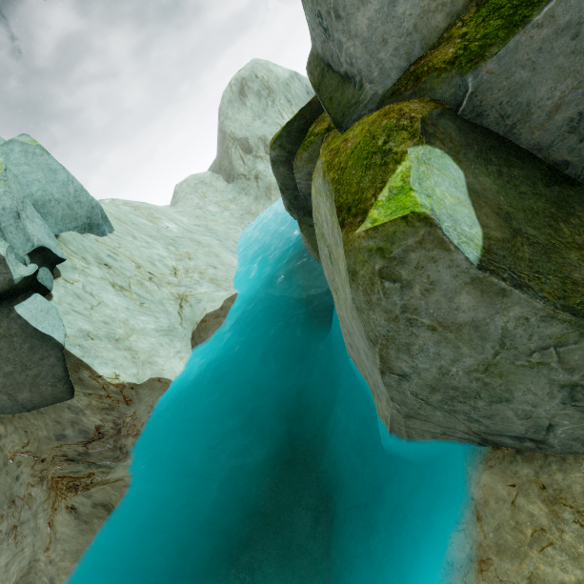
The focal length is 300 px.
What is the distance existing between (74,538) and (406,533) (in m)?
10.9

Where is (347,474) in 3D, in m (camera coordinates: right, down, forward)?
(1.88, 6.28, 10.38)

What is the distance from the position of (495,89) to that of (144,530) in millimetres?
15920

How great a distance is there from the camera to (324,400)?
1349 cm

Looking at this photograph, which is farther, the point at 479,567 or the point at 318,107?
the point at 318,107

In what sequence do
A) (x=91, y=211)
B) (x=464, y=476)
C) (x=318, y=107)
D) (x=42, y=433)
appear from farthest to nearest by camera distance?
(x=91, y=211), (x=42, y=433), (x=318, y=107), (x=464, y=476)

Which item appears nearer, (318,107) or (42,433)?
(318,107)

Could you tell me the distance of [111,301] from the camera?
56.3 ft

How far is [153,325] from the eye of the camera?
17819 mm

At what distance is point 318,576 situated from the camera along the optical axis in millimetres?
10162

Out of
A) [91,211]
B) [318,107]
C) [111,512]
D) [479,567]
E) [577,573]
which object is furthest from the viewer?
[91,211]

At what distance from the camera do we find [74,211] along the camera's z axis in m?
17.4

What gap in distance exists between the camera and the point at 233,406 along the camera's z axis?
1511 cm

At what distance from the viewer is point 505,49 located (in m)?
4.09

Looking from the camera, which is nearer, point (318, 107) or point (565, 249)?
point (565, 249)

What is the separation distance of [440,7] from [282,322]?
16450 millimetres

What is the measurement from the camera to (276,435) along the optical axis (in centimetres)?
1420

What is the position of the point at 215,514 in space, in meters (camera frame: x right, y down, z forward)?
(-3.09, 9.01, 12.08)

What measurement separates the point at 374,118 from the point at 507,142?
204 cm

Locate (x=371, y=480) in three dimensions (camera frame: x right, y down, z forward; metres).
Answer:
(2.44, 5.86, 9.39)

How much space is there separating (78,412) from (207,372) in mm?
5879

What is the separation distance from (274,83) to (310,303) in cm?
3176

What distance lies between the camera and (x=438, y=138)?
4432 mm
